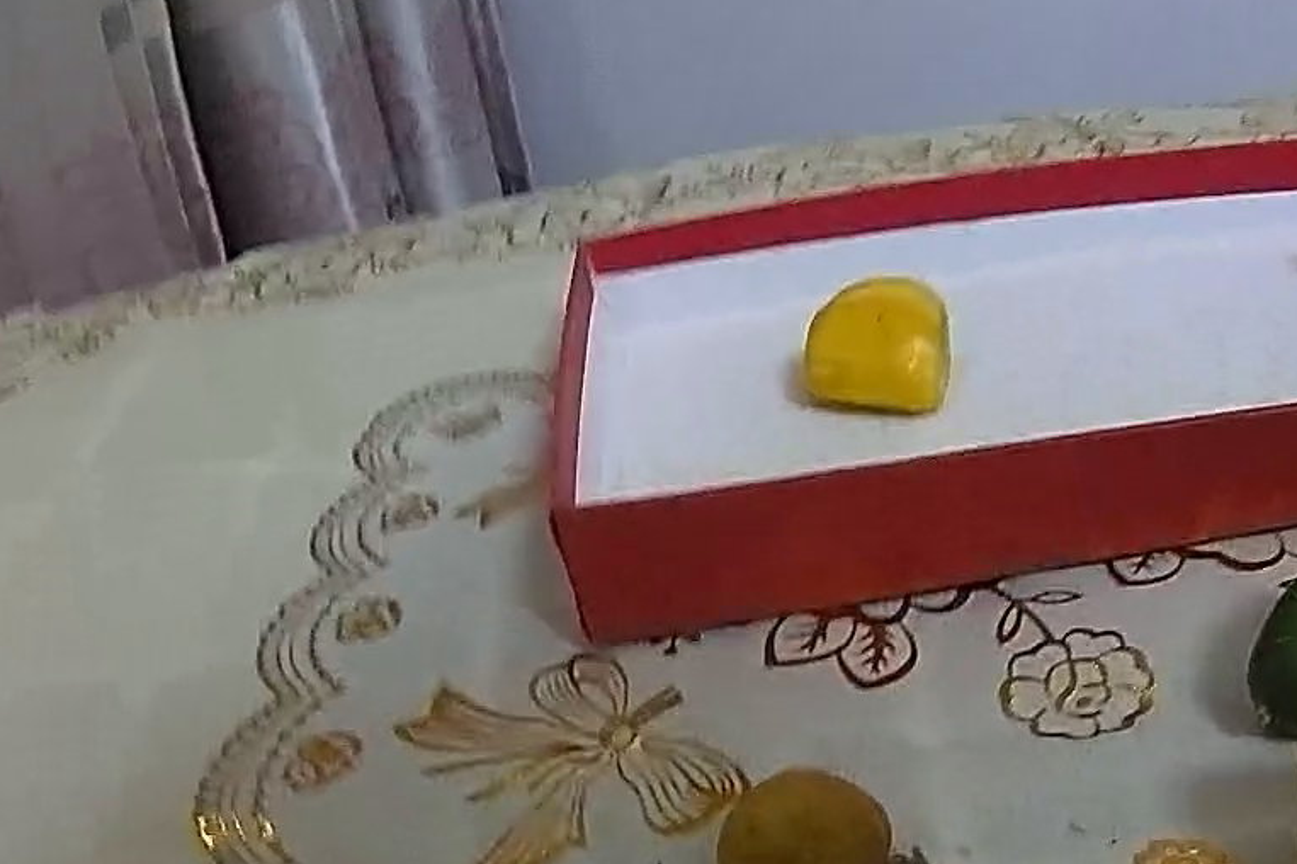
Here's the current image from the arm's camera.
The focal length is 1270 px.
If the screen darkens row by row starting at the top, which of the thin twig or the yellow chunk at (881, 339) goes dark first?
the yellow chunk
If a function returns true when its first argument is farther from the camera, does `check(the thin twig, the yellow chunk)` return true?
no
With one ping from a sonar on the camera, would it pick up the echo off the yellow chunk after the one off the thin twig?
yes
